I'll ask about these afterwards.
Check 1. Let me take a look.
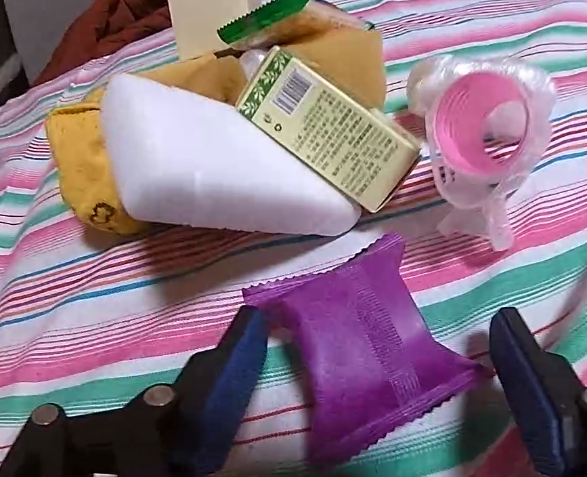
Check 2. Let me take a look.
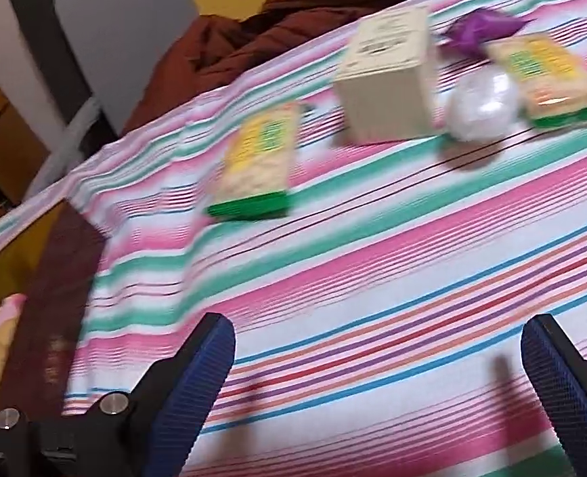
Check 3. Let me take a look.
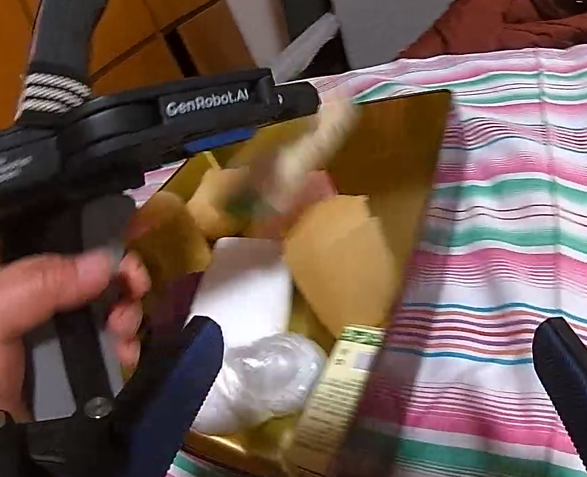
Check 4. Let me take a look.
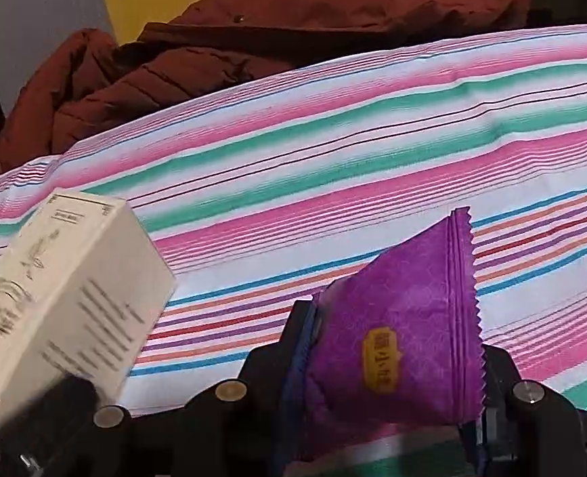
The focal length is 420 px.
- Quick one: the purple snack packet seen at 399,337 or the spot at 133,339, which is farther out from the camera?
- the spot at 133,339
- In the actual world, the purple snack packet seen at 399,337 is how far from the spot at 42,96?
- 507 mm
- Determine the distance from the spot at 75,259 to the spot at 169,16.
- 732 mm
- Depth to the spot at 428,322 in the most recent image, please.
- 83 mm
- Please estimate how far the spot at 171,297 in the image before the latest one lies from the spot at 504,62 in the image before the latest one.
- 386 mm
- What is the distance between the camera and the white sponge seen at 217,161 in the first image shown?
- 124 mm
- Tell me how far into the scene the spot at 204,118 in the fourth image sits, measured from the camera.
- 266 mm
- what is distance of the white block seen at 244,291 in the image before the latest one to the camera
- 244 mm
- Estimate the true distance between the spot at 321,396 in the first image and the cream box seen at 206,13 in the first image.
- 227 mm
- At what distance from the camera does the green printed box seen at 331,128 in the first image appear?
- 149 mm
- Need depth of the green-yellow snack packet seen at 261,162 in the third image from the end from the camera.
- 253 mm
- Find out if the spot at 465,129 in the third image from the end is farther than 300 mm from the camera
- no
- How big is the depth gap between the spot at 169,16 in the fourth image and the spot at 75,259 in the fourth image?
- 572 mm
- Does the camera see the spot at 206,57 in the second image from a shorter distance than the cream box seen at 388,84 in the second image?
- no
